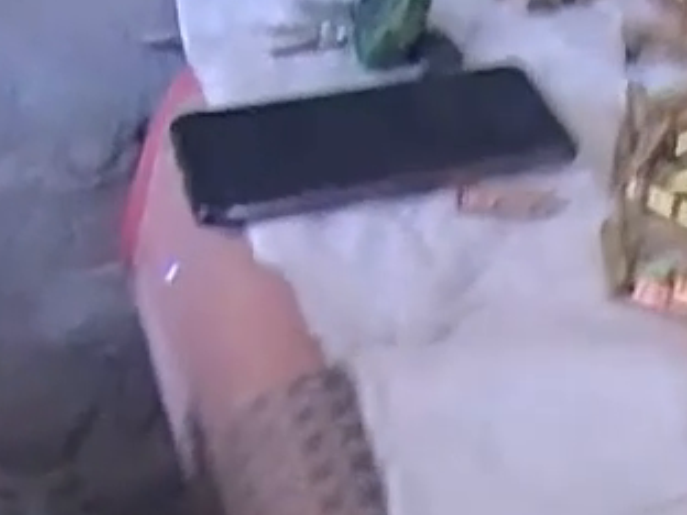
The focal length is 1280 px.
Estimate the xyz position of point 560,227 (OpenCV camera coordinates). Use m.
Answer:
(0.089, -0.012, 0.521)

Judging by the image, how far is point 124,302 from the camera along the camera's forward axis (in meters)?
0.762

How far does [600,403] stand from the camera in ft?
1.414

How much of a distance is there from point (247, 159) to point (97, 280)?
23.5 cm

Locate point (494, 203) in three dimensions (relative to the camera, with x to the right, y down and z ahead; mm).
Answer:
(63, -22, 530)

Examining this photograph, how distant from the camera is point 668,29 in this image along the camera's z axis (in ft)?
2.051

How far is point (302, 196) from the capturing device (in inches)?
20.58

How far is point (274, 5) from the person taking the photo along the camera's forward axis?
2.168 feet

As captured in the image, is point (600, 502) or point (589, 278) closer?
point (600, 502)

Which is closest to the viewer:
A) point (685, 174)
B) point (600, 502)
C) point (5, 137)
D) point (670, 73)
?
point (600, 502)

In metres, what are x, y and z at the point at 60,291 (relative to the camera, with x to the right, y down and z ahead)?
(-0.161, 0.019, 0.751)

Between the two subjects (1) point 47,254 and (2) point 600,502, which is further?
(1) point 47,254

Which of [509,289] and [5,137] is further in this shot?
[5,137]

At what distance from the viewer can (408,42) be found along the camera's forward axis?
62.3 cm

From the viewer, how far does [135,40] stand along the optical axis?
2.226 feet

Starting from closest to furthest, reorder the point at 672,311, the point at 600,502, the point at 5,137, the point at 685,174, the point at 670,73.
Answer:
the point at 600,502
the point at 672,311
the point at 685,174
the point at 670,73
the point at 5,137

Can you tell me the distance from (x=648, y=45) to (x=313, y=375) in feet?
0.872

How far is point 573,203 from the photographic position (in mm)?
529

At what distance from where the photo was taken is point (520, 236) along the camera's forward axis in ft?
1.708

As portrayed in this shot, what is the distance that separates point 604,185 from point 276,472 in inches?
7.67

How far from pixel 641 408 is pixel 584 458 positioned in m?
0.032

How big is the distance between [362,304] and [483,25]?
217 mm

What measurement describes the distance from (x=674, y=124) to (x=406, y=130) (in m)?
0.119
